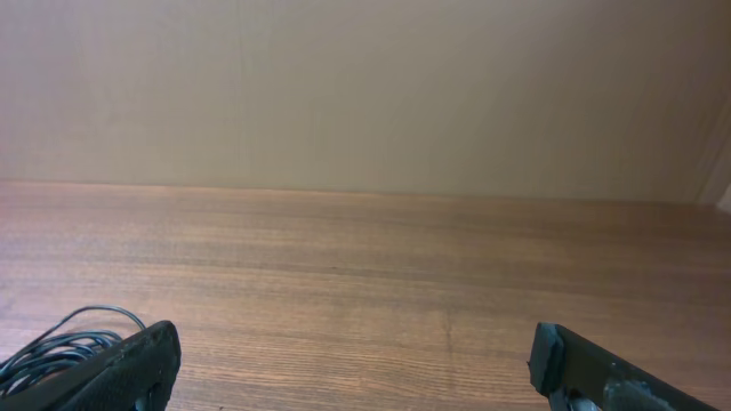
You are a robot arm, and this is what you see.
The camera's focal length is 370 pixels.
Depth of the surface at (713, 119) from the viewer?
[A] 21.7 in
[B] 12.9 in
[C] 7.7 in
A

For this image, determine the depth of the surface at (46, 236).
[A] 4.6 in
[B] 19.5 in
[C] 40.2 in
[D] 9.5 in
B

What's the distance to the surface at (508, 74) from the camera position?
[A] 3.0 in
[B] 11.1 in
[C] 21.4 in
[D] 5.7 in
C

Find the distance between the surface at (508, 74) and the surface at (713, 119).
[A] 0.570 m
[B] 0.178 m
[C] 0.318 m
C

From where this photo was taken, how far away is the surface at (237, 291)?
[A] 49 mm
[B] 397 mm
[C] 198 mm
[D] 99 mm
B

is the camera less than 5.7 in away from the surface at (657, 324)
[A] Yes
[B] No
B

